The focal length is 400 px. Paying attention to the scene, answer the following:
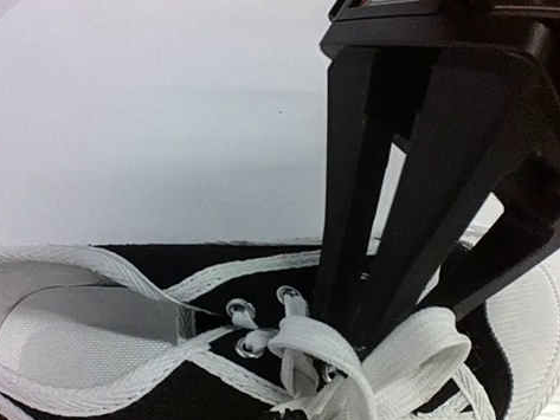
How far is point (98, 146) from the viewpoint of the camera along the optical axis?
9.59 inches

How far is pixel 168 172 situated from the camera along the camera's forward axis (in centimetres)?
22.9

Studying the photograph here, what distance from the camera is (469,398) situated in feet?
0.37

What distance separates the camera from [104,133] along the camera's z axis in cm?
25.1

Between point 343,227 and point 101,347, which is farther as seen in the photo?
point 101,347

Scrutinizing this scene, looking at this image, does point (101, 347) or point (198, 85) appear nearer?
point (101, 347)

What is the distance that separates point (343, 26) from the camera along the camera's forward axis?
104mm

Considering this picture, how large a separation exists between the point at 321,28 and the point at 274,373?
310 mm

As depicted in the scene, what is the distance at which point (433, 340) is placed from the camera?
8.1cm

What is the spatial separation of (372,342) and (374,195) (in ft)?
0.12

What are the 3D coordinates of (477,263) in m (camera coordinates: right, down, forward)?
(0.052, 0.014, 0.098)

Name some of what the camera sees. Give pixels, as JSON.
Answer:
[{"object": "laces", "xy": [420, 351]}]

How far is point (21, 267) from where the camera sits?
0.11 metres

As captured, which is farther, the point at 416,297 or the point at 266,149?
the point at 266,149

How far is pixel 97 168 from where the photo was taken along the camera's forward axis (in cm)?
23.2

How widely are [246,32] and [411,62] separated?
0.901 ft

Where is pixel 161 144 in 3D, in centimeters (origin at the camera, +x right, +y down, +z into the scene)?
(-7.4, -4.1, 24.3)

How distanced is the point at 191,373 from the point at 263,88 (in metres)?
0.22
